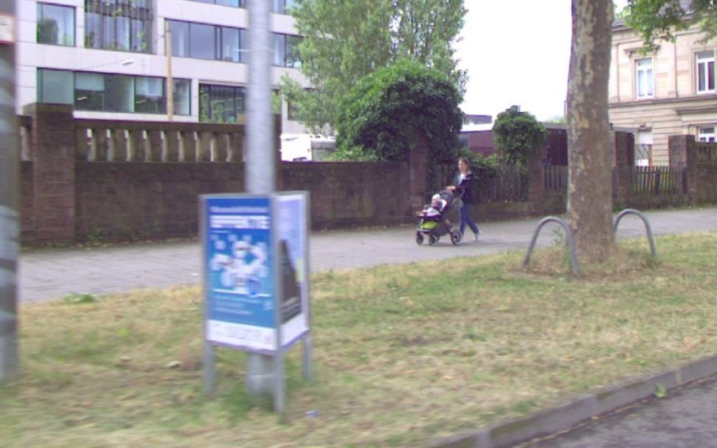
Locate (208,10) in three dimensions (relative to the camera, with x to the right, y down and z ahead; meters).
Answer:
(-10.22, -14.04, 55.68)

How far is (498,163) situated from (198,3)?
3749 centimetres

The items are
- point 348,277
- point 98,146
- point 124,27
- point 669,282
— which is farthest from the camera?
point 124,27

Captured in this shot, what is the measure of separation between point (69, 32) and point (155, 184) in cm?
3800

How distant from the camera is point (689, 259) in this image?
11916 millimetres

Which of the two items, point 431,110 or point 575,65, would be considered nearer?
point 575,65

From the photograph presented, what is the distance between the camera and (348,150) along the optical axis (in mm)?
20049

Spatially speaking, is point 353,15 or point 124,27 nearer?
point 353,15

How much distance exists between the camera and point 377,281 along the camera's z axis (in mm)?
9966

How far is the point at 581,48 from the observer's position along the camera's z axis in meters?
10.7

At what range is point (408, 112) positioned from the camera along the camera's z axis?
2049 centimetres

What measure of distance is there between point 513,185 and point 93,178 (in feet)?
41.0

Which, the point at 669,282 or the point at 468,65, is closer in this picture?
the point at 669,282

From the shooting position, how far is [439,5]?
116ft

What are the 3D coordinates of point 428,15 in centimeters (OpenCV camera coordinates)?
(305, -870, 3554)

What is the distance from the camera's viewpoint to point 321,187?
19.0 metres

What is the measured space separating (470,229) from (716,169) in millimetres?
17325

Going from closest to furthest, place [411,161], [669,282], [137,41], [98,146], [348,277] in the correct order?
[669,282]
[348,277]
[98,146]
[411,161]
[137,41]

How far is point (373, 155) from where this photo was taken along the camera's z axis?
66.1ft

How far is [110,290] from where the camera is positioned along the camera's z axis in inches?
371

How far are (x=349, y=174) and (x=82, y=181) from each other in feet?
21.3

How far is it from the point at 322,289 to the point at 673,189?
23075 mm

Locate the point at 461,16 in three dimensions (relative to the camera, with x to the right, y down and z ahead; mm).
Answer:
(5024, -9689, 39663)
